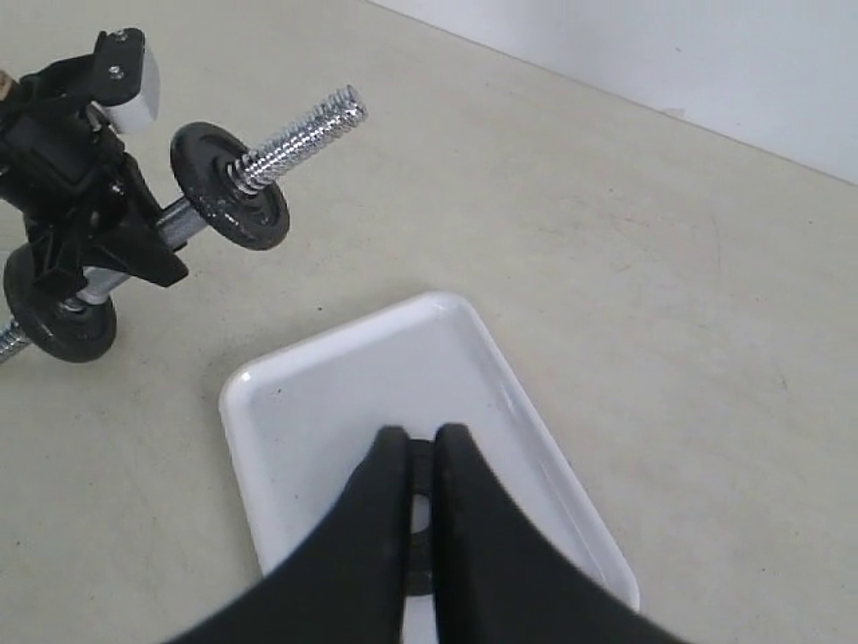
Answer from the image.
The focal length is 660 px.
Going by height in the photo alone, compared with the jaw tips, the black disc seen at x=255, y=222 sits higher.
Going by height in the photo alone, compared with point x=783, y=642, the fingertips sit higher.
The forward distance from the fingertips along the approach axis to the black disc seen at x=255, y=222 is 26.3cm.
